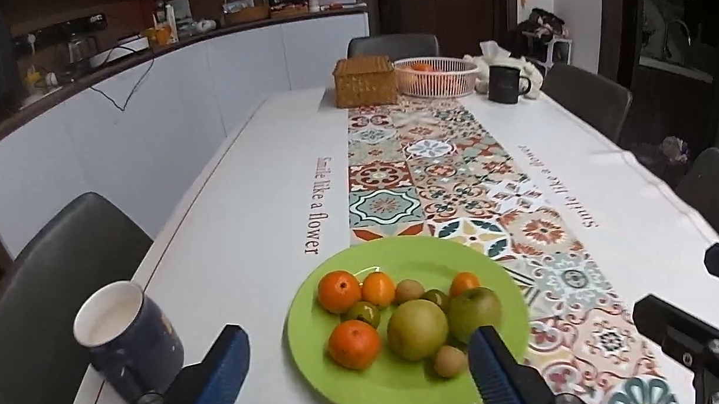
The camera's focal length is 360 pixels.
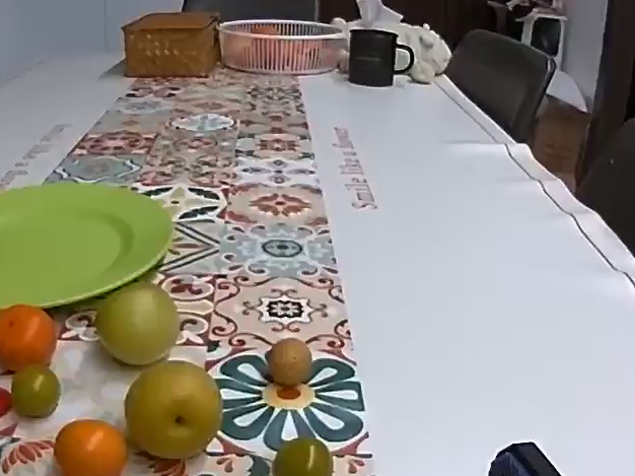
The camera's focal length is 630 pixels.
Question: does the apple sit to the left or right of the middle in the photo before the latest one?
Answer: right

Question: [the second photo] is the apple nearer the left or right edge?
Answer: left

